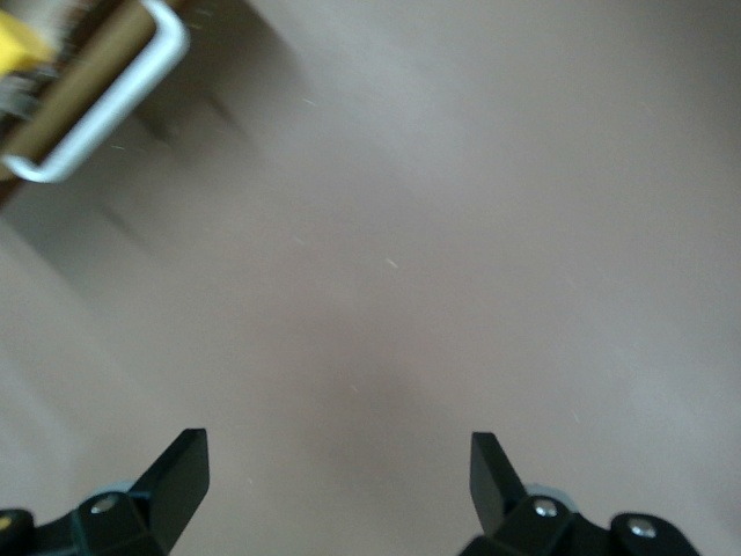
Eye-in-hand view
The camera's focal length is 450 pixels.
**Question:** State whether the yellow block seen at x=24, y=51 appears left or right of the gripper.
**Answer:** left

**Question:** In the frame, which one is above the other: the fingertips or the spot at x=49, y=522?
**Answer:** the fingertips

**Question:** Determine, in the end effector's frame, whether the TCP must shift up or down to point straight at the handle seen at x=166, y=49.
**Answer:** up

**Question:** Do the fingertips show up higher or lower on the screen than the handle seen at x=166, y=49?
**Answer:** lower

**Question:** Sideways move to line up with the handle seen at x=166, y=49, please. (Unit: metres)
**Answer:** left by 0.135

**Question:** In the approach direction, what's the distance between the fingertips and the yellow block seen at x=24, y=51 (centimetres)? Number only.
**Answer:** 17.7

